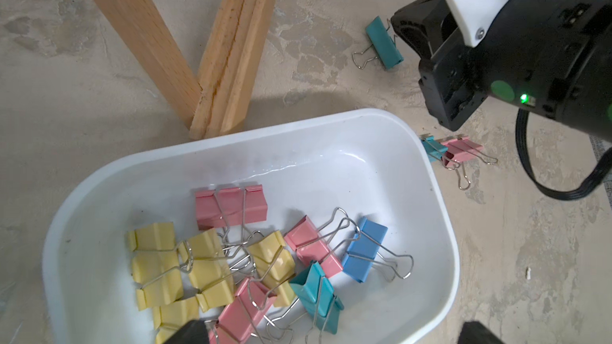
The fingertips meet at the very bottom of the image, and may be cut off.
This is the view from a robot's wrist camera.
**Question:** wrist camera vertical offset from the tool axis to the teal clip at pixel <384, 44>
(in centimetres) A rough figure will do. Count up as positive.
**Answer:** 8

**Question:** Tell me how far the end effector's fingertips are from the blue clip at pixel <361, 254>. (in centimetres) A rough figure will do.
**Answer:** 14

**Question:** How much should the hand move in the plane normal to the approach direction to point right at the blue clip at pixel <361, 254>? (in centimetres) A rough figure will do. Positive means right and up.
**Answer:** [2, -7]

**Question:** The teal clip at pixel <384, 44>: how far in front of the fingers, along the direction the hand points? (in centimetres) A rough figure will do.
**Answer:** 26

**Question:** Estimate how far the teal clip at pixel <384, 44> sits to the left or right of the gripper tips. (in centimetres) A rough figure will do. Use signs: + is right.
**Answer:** 5

